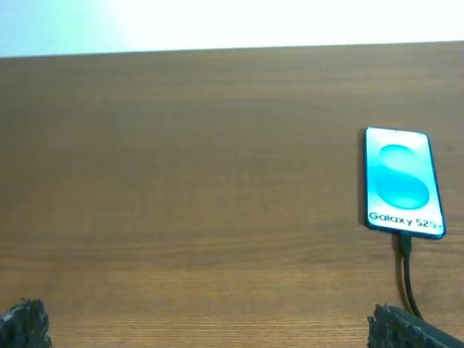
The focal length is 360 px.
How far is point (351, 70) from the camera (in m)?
0.55
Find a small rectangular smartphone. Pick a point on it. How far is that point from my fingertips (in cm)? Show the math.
Where the fingertips would meet: at (210, 322), depth ≈ 9.5 cm
Small rectangular smartphone: at (402, 196), depth ≈ 37.9 cm
Ahead = object depth - fingertip depth = 37.9 - 9.5 = 28.4 cm
Right of the fingertips ≈ 20.3 cm
Down from the fingertips ≈ -3.4 cm
Straight-line distance = √(ahead² + right² + down²) = √(28.4² + 20.3² + (-3.4)²) = 35.1 cm
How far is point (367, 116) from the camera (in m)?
0.48
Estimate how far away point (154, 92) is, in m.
0.54
